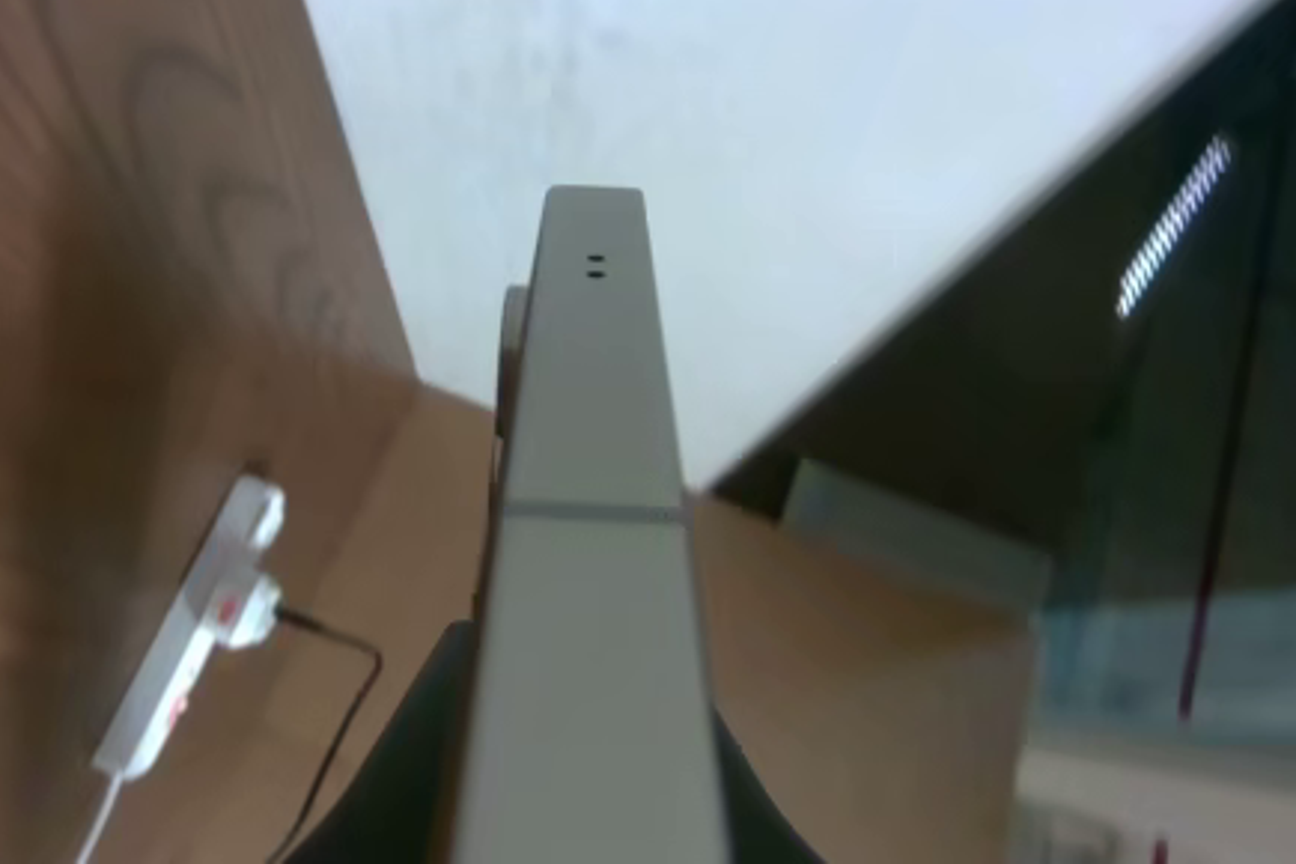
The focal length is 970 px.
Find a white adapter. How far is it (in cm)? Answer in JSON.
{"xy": [230, 594], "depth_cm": 63.9}
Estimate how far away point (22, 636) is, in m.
0.469
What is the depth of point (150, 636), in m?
0.636
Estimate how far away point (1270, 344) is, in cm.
244.4
